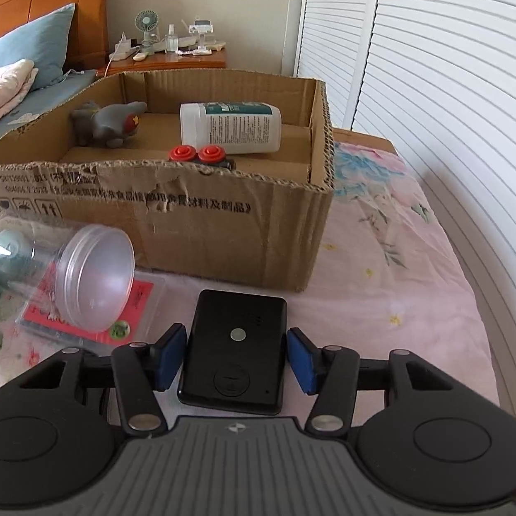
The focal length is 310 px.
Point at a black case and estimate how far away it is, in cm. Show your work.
Pixel: (232, 374)
Opposite edges: (187, 347), (284, 357)
Apparent size = sqrt((284 - 187)^2 + (357 - 347)^2) = 98 px
Real size ≈ 4.1 cm
Depth = focal length * real size / apparent size = 310 * 4.1 / 98 = 13.0 cm
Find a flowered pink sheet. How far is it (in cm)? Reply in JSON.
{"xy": [388, 285], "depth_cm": 19.1}
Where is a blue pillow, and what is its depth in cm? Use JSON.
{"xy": [41, 40], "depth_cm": 75.2}
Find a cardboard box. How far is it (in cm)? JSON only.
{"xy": [250, 225], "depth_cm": 14.8}
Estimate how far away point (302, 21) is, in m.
1.03
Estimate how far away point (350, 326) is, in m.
0.17
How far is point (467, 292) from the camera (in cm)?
18.5
